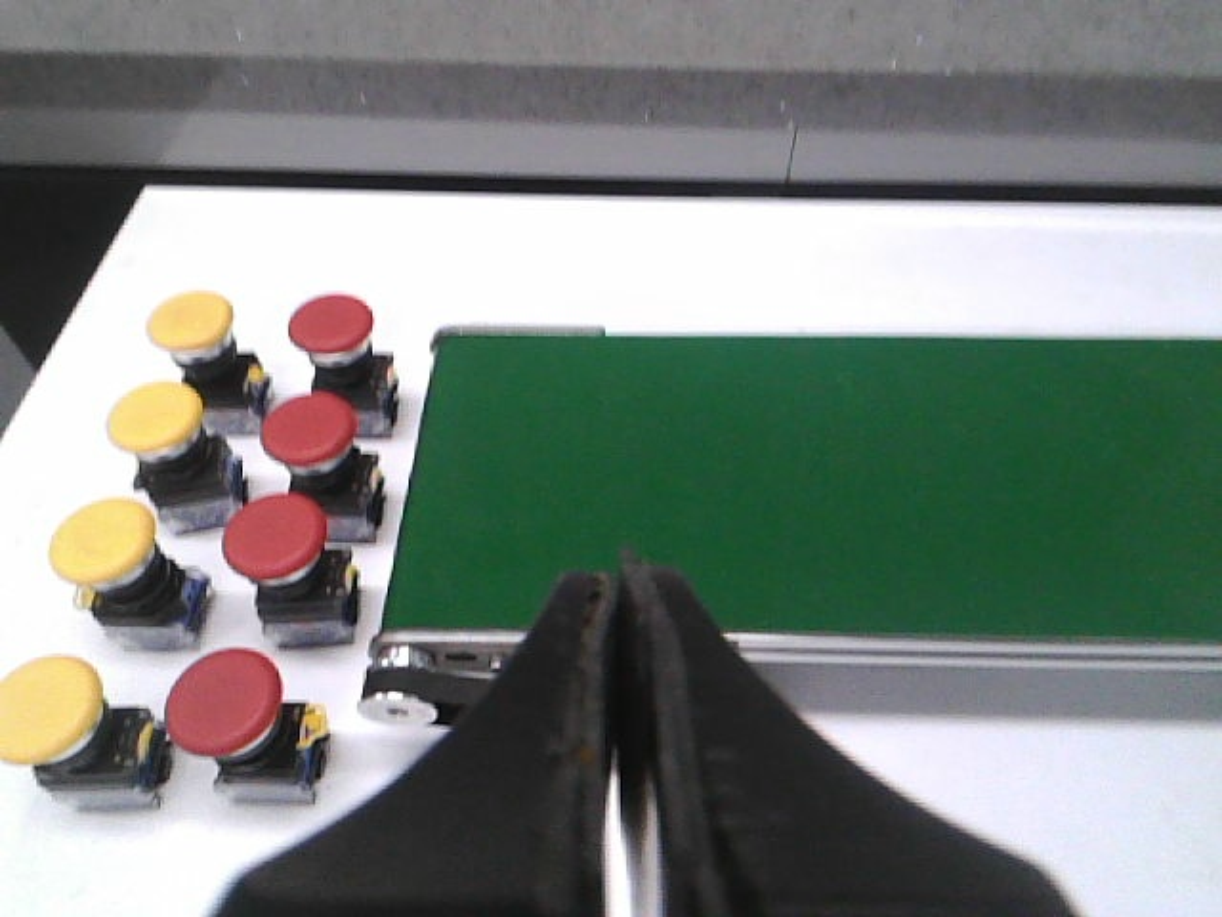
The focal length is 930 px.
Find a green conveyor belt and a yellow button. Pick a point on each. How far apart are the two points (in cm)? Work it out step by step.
Green conveyor belt: pixel (837, 486), depth ≈ 37.2 cm
Yellow button: pixel (48, 696), depth ≈ 31.5 cm
Difference in the image plane ≈ 28.5 cm
Depth difference = 37.2 - 31.5 = 5.7 cm
Distance = √(difference in the image plane² + depth difference²) = √(28.5² + 5.7²) = 29.1 cm
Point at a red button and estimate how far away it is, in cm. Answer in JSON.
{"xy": [222, 705], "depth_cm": 31.3}
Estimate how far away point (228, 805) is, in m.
0.364
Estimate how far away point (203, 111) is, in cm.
56.6
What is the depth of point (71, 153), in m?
0.602
